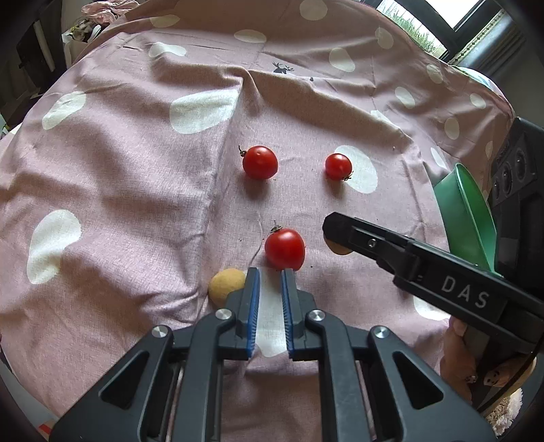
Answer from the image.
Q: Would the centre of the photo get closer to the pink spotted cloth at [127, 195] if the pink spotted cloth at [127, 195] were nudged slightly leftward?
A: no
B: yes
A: A: no
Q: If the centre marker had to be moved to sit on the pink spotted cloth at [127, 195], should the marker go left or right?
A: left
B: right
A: A: left
